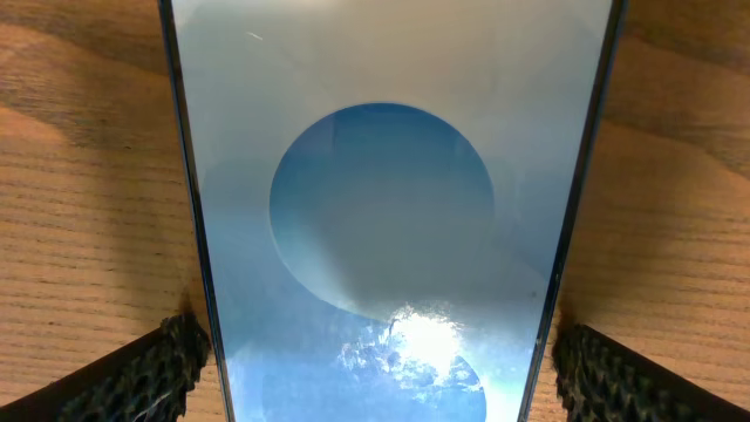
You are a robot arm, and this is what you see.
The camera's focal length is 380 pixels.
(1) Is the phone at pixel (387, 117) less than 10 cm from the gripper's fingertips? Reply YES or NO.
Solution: YES
